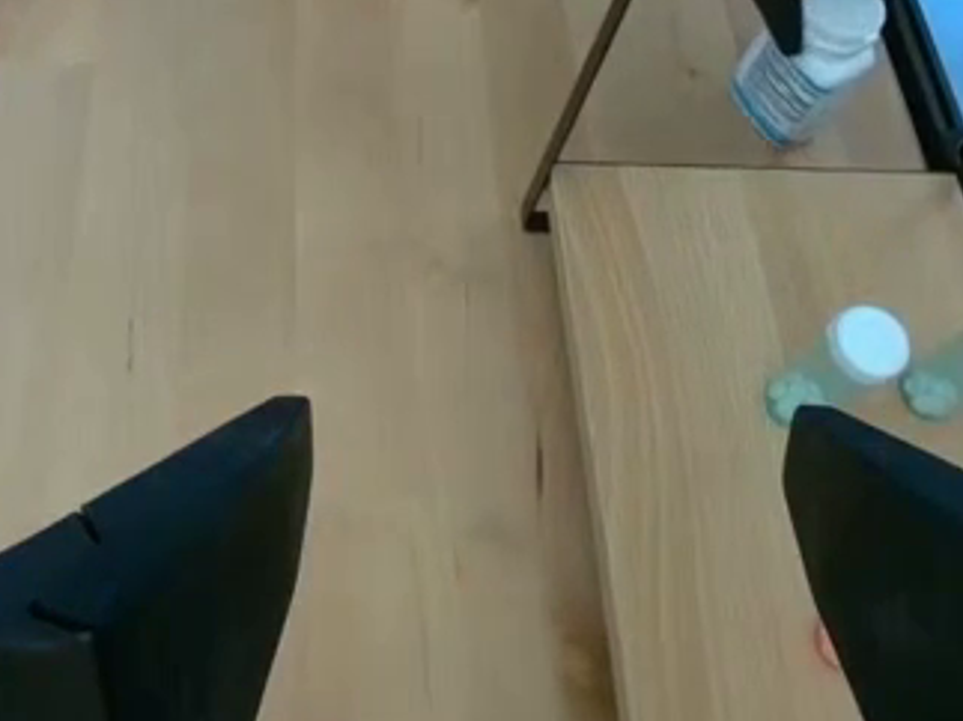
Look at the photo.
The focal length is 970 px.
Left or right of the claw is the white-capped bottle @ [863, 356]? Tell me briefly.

Right, judging by the image.

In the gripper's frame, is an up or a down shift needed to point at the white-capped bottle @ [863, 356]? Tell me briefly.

Go down.

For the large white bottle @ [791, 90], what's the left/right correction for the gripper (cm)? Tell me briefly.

Estimate: 14.8 cm right.

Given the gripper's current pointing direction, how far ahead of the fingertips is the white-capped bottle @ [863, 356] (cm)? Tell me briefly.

The white-capped bottle @ [863, 356]: 19.8 cm.

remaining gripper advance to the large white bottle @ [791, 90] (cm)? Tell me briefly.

Still 37.7 cm.

